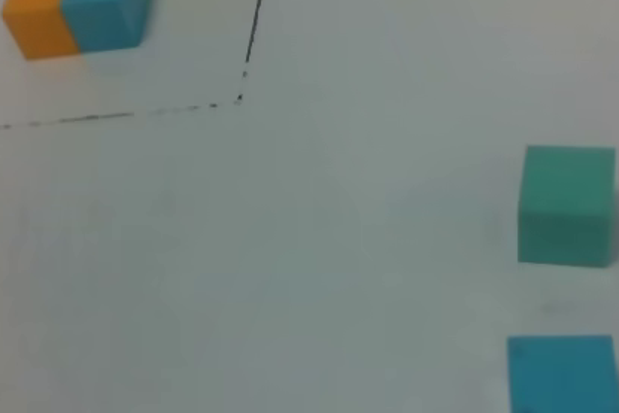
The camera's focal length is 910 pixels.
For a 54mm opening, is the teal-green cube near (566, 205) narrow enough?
yes
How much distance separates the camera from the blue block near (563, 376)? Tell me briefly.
Roughly 341mm.
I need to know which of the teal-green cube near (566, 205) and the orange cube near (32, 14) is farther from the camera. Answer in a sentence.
My answer is the orange cube.
